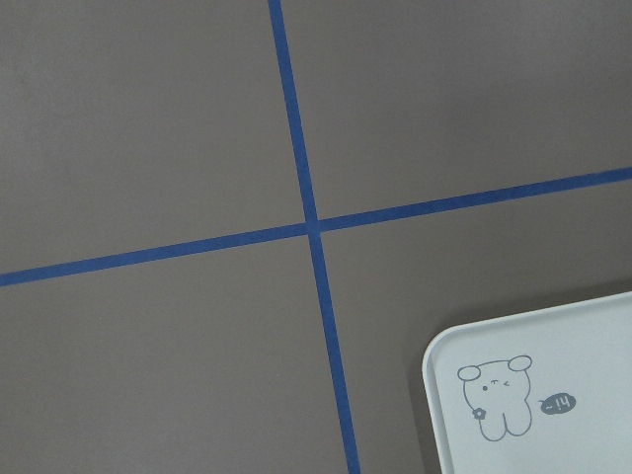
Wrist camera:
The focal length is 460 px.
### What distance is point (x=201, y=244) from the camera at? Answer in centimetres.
37.4 cm

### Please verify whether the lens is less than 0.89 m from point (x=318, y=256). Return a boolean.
true

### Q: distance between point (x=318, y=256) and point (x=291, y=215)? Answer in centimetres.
3.9 cm

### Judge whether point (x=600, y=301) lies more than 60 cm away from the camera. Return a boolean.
false

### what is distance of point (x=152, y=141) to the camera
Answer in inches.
14.8 in

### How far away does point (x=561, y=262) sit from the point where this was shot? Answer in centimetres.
37.1 cm

